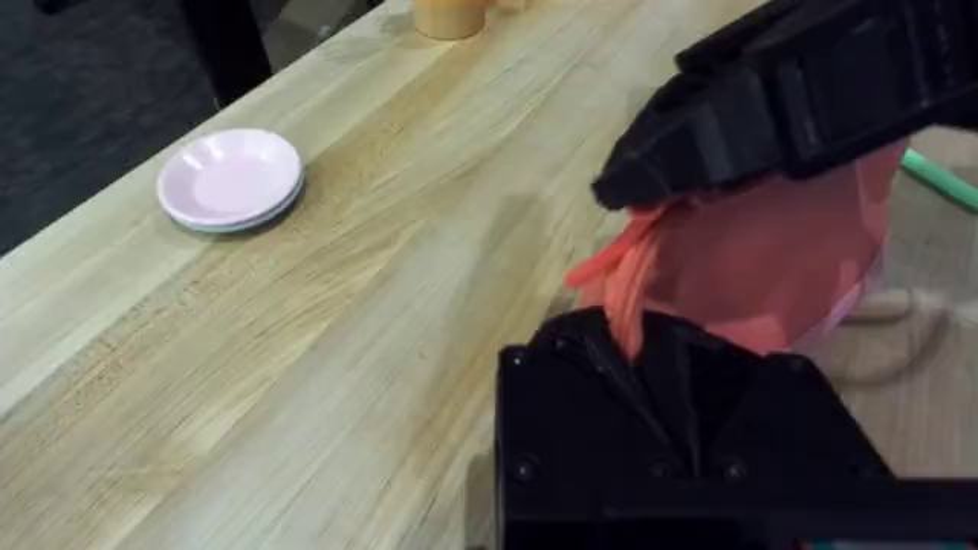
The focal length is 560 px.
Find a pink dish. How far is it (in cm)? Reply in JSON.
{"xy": [231, 174], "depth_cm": 33.3}
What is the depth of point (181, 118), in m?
1.73
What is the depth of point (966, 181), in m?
0.35
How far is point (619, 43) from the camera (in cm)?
44.2
